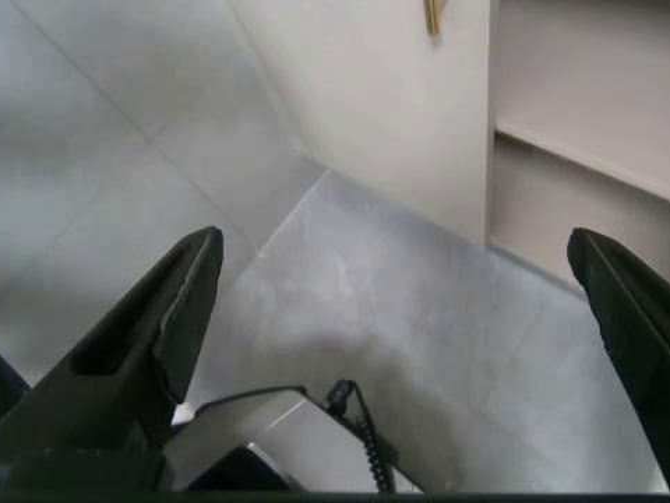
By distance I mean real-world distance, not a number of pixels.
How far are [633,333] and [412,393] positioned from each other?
78.7cm

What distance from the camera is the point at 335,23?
49.6 centimetres

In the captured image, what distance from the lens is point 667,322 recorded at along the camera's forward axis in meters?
0.086

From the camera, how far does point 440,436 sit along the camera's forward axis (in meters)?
0.793

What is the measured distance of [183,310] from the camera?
100mm

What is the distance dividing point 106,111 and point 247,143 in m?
0.266

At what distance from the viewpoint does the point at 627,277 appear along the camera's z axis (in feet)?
0.324

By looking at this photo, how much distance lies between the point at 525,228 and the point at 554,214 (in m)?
0.047

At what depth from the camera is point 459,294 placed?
0.872 meters

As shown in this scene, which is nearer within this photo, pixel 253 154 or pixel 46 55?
pixel 46 55

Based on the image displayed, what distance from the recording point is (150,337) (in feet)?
0.292

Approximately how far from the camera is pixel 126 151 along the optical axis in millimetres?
696

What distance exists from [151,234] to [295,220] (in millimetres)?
329

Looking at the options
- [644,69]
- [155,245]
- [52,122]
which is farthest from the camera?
[155,245]

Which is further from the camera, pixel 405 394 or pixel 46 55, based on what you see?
pixel 405 394

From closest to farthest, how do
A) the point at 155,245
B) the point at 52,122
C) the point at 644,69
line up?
the point at 644,69 < the point at 52,122 < the point at 155,245

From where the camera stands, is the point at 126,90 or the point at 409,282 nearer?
the point at 126,90

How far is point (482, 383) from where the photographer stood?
2.639 feet

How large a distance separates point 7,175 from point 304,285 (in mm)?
546

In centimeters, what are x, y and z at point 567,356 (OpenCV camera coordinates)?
(41.1, 18.7, 78.0)

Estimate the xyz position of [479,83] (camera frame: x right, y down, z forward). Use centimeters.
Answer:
(13.8, -16.1, 42.6)

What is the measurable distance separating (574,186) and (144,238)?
0.705 meters

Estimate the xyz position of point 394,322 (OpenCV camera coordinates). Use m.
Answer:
(0.117, 0.139, 0.894)
